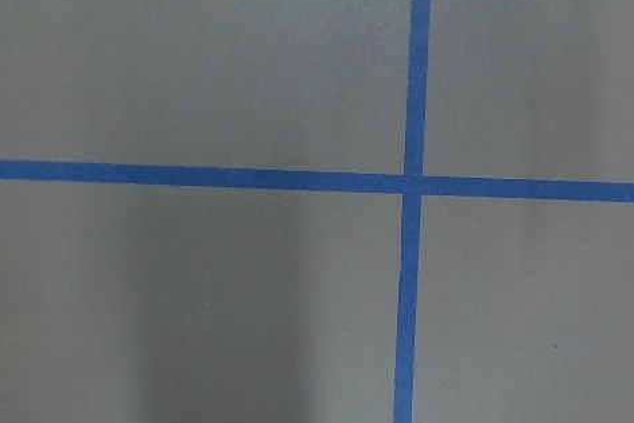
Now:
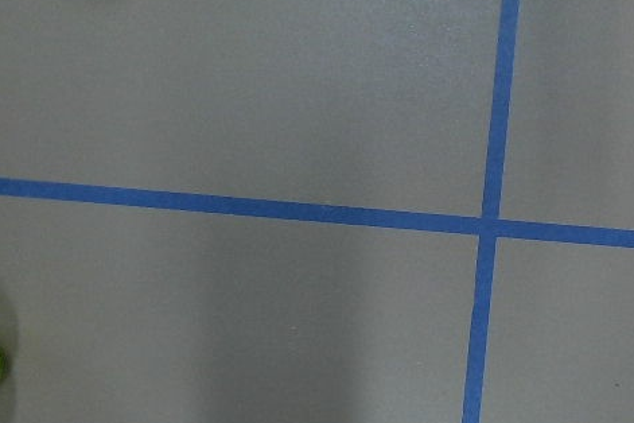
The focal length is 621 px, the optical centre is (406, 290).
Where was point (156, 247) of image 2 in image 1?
[51, 223]
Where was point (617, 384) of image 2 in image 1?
[556, 346]
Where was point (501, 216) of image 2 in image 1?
[425, 172]
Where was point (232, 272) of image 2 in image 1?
[136, 247]
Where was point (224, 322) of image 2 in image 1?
[131, 301]
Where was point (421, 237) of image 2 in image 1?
[341, 199]
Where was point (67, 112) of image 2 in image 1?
out of view
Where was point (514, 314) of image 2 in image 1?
[445, 277]
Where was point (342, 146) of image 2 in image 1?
[248, 102]
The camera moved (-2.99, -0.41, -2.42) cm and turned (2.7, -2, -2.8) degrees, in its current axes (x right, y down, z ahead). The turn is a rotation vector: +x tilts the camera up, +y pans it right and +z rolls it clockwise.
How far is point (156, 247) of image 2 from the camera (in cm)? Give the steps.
Same point in image 1: (51, 223)
Lens distortion: small
With the camera's turn undone = (51, 223) rotated by (-2.7, 2, 2.8) degrees = (84, 237)
Disparity in x = 84 - 156 = -72 px
Pixels from centre = 84 - 406 = -322 px
Depth = (focal length * move right - pixels from centre * move ahead) / disparity = (621 * (-2.99) - (-322) * (-2.42)) / (-72) = (-1856.79 - 779.24) / (-72) = -2636.03 / (-72) = 36.6 cm
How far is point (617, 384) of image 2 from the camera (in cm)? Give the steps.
Same point in image 1: (556, 346)
Lens distortion: small
With the camera's turn undone = (556, 346) rotated by (-2.7, 2, 2.8) degrees = (576, 384)
Disparity in x = 576 - 617 = -41 px
Pixels from centre = 576 - 406 = 170 px
Depth = (focal length * move right - pixels from centre * move ahead) / disparity = (621 * (-2.99) - 170 * (-2.42)) / (-41) = (-1856.79 - (-411.4)) / (-41) = -1445.39 / (-41) = 35.3 cm
